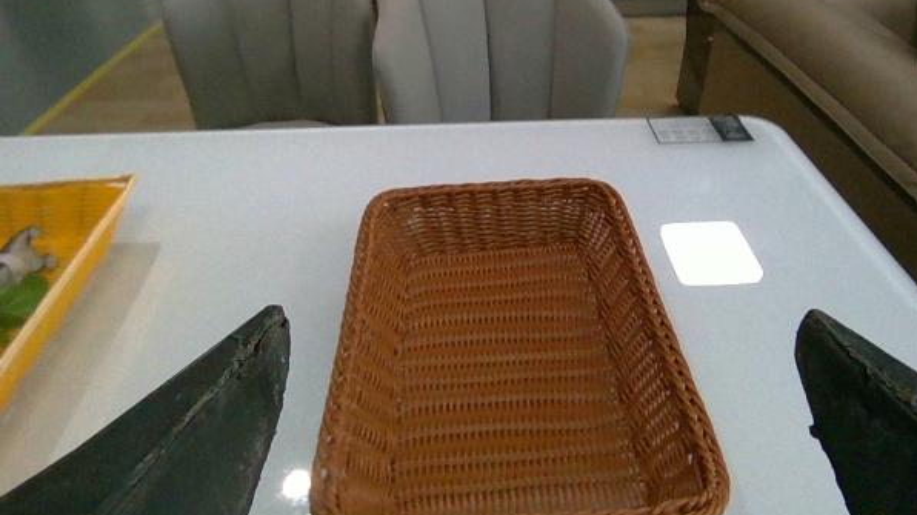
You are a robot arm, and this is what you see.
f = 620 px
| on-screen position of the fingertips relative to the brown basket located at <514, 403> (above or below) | above |
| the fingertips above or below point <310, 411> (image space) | above |
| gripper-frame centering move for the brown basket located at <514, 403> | right 1 centimetre, then down 30 centimetres |
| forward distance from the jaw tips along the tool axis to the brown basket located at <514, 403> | 24 centimetres |
